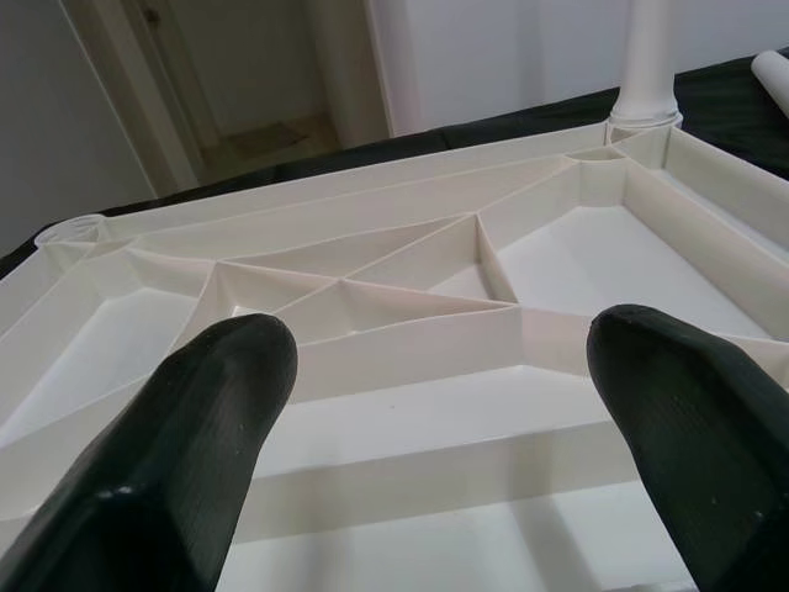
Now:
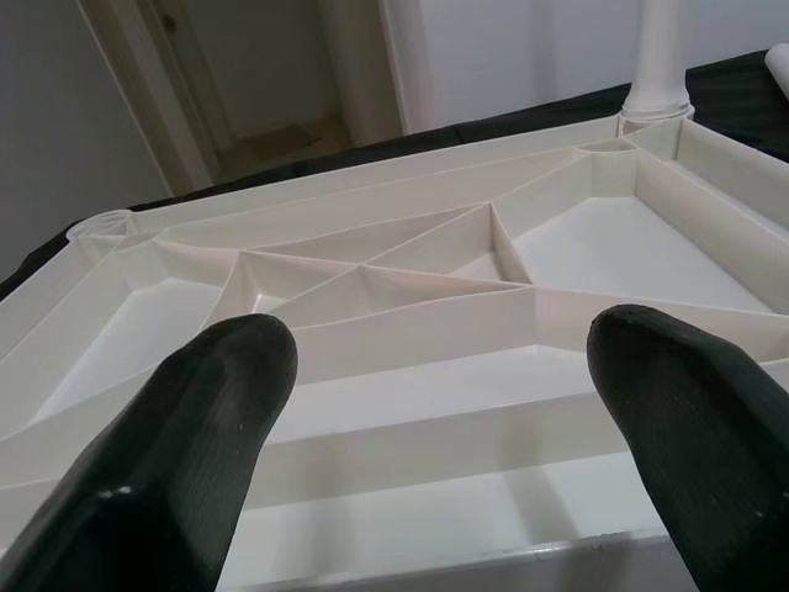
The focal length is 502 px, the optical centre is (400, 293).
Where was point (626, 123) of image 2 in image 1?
[614, 131]
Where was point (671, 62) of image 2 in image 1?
[660, 66]
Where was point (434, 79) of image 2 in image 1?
[420, 81]
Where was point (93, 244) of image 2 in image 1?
[62, 251]
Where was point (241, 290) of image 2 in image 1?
[216, 302]
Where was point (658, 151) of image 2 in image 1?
[647, 160]
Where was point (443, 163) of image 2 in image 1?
[428, 170]
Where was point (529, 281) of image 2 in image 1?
[515, 300]
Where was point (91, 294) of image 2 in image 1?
[60, 305]
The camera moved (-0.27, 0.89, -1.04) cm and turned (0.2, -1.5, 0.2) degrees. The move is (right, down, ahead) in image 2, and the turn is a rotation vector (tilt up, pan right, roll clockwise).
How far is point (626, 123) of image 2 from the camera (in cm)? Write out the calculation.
Same point in image 1: (614, 131)
Lens distortion: small
Without the rotation = (614, 131) rotated by (-0.2, 1.5, -0.2) degrees = (629, 130)
Disparity in y = 130 - 123 = 7 px, too small to triangulate
Estimated depth ~ 37.0 cm
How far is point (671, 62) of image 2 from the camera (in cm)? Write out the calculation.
Same point in image 1: (660, 66)
Lens distortion: small
Without the rotation = (660, 66) rotated by (-0.2, 1.5, -0.2) degrees = (676, 64)
Disparity in x = 676 - 671 = 5 px, too small to triangulate
Estimated depth ~ 35.5 cm
